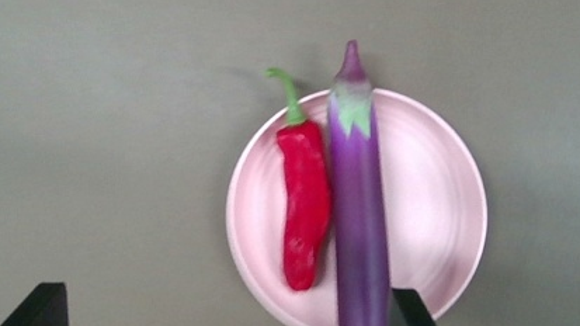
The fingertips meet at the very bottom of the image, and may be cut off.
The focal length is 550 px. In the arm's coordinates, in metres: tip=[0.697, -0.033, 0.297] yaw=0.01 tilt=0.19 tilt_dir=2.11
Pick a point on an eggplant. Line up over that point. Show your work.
Eggplant: at (360, 212)
Going straight down, the gripper lands at: (282, 216)
Offset right in the picture ≈ 0.058 m
Offset up in the picture ≈ 0.006 m
Picture right, in the arm's axes = (cos(yaw), sin(yaw)) = (cos(0.01), sin(0.01)) = (1.000, 0.010)
Picture up, in the arm's axes = (-sin(yaw), cos(yaw)) = (-0.010, 1.000)
Move = offset right × picture right + offset up × picture up = 0.058 × (1.000, 0.010) + 0.006 × (-0.010, 1.000) = (0.058, 0.007) m
Goal = tip + move = (0.697, -0.033) + (0.058, 0.007) = (0.755, -0.026) m
Length of the move = √(0.058² + 0.007²) = 0.058 m
Lined up already (within 0.02 m)? 0.058 ≥ 0.02, so no
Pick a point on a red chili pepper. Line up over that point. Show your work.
Red chili pepper: at (301, 141)
Going straight down, the gripper lands at: (282, 216)
Offset right in the picture ≈ 0.016 m
Offset up in the picture ≈ 0.058 m
Picture right, in the arm's axes = (cos(yaw), sin(yaw)) = (cos(0.01), sin(0.01)) = (1.000, 0.010)
Picture up, in the arm's axes = (-sin(yaw), cos(yaw)) = (-0.010, 1.000)
Move = offset right × picture right + offset up × picture up = 0.016 × (1.000, 0.010) + 0.058 × (-0.010, 1.000) = (0.015, 0.058) m
Goal = tip + move = (0.697, -0.033) + (0.015, 0.058) = (0.712, 0.025) m
Length of the move = √(0.015² + 0.058²) = 0.060 m
Lined up already (within 0.02 m)? 0.060 ≥ 0.02, so no
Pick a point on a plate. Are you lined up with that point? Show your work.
Plate: at (434, 197)
Going straight down, the gripper lands at: (282, 216)
Offset right in the picture ≈ 0.120 m
Offset up in the picture ≈ 0.012 m
Picture right, in the arm's axes = (cos(yaw), sin(yaw)) = (cos(0.01), sin(0.01)) = (1.000, 0.010)
Picture up, in the arm's axes = (-sin(yaw), cos(yaw)) = (-0.010, 1.000)
Move = offset right × picture right + offset up × picture up = 0.120 × (1.000, 0.010) + 0.012 × (-0.010, 1.000) = (0.120, 0.013) m
Goal = tip + move = (0.697, -0.033) + (0.120, 0.013) = (0.817, -0.020) m
Length of the move = √(0.120² + 0.013²) = 0.121 m
Lined up (within 0.02 m)? 0.121 ≥ 0.02, so no
